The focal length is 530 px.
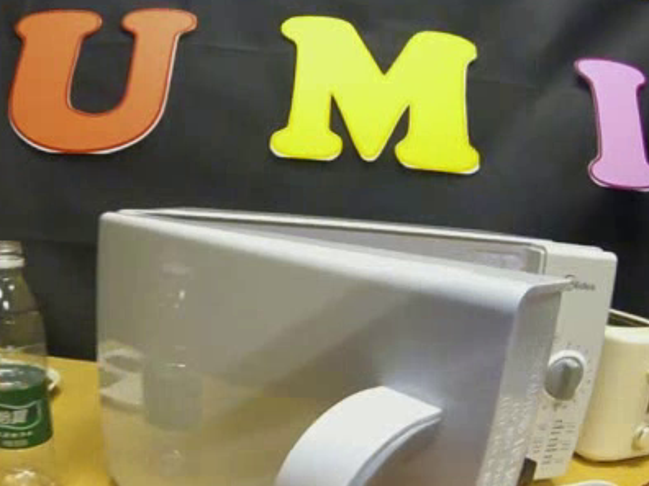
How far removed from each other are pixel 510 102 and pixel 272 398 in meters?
0.839

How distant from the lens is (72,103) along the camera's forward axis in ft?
2.400

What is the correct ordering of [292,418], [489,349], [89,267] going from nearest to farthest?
[489,349] < [292,418] < [89,267]

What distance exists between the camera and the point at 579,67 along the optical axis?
84.5 centimetres

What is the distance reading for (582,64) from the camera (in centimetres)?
84.0

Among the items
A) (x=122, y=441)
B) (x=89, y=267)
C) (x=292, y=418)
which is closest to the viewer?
(x=292, y=418)

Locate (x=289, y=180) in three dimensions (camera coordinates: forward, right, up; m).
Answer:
(0.805, -0.054, 0.110)

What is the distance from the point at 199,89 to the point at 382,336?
29.40 inches

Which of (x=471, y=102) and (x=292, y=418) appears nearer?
(x=292, y=418)

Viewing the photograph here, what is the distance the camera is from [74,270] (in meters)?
0.732

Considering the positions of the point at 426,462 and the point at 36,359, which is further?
the point at 36,359

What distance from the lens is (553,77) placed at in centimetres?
85.3

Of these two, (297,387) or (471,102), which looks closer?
(297,387)

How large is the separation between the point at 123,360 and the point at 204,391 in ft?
0.355

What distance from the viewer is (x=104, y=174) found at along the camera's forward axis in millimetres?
744

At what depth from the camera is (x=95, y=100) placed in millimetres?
741

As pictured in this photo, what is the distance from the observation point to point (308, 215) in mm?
806

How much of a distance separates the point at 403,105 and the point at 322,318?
750 millimetres

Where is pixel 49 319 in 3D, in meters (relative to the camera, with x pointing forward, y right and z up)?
(0.721, -0.423, -0.128)

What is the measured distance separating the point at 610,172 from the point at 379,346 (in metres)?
0.875

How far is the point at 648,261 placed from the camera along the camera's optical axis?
0.834m

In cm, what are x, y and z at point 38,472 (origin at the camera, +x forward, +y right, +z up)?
(30.7, -21.0, -18.7)

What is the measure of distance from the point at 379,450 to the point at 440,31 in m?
0.897
